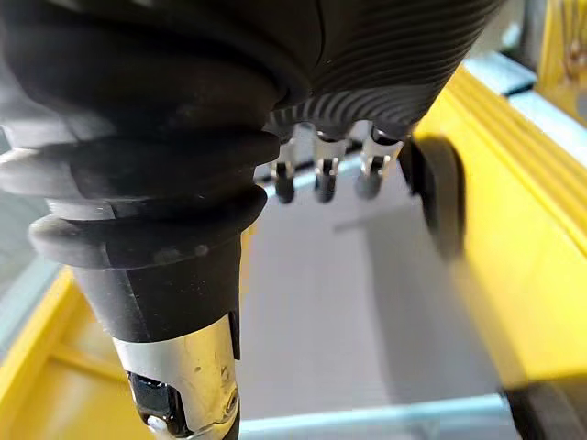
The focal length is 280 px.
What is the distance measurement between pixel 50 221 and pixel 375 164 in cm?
15.4

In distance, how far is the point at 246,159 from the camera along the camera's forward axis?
0.209 feet

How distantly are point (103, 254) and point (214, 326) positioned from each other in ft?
0.133

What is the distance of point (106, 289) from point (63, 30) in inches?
2.08

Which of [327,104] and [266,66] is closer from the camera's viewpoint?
[266,66]

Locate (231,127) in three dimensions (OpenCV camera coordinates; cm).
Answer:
(-1.2, -2.2, 5.9)

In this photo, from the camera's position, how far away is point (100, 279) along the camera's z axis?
0.212 ft

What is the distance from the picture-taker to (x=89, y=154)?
47 millimetres

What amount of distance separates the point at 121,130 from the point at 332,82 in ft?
0.174

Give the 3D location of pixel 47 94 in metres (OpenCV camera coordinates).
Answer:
(-0.034, -0.019, 0.039)

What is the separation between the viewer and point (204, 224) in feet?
0.207

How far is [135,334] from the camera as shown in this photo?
0.075 metres

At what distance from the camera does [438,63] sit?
7.0 cm

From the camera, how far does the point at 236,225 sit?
0.068 meters

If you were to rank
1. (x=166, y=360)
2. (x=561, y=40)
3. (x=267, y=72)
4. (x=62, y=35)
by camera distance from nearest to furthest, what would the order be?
1. (x=62, y=35)
2. (x=267, y=72)
3. (x=166, y=360)
4. (x=561, y=40)

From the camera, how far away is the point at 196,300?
0.076 meters

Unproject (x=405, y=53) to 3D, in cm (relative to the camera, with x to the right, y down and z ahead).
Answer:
(2.8, -4.2, 6.5)

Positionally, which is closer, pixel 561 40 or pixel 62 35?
pixel 62 35

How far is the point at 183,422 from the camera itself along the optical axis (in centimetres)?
9.2

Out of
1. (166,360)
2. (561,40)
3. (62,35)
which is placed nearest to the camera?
(62,35)

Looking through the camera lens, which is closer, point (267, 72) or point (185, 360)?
point (267, 72)

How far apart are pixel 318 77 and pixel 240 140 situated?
0.090 ft
